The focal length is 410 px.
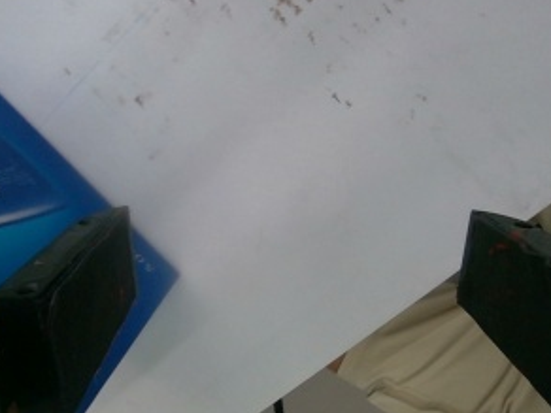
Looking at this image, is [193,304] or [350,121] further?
[193,304]

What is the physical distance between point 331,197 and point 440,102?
0.10 m

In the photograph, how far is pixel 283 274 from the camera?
32.8 cm

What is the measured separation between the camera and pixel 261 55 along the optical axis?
0.29m

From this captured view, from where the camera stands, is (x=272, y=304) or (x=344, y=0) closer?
(x=344, y=0)

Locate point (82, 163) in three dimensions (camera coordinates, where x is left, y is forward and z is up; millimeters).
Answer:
(150, 309, 34)

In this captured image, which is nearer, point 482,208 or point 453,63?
point 453,63

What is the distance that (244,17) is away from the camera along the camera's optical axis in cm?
28.0

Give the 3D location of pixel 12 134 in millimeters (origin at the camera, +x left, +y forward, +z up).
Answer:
(183, 274, 50)

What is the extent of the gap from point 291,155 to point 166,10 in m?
0.14

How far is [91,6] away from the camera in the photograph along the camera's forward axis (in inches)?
11.03

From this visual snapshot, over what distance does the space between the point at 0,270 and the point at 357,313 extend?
0.25 meters

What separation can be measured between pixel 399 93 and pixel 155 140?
0.593 feet

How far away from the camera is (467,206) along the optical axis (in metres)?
0.32

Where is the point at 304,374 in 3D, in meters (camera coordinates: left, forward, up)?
(-0.024, 0.350, -0.142)

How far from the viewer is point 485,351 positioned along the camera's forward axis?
1.547ft

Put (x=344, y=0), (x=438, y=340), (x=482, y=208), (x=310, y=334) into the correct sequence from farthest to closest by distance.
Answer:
(x=438, y=340), (x=310, y=334), (x=482, y=208), (x=344, y=0)

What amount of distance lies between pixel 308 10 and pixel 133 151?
163mm

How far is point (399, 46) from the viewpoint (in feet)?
0.94

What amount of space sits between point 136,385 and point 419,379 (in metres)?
0.31

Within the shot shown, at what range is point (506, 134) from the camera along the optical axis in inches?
11.87

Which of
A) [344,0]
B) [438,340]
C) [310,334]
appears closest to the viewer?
[344,0]

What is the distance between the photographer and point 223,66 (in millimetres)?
290
